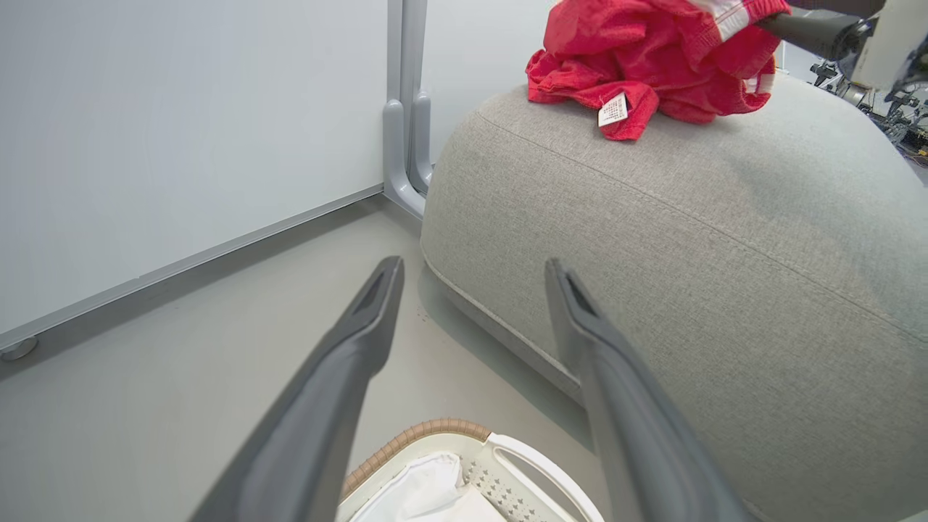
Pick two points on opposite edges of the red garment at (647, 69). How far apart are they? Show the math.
Physical size ≈ 24.0 cm
Endpoints: (526, 69), (774, 69)
Size in the image = 774 - 526 = 248 px
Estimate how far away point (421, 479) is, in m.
0.324
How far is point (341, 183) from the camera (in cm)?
63.1
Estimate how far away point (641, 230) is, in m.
0.304
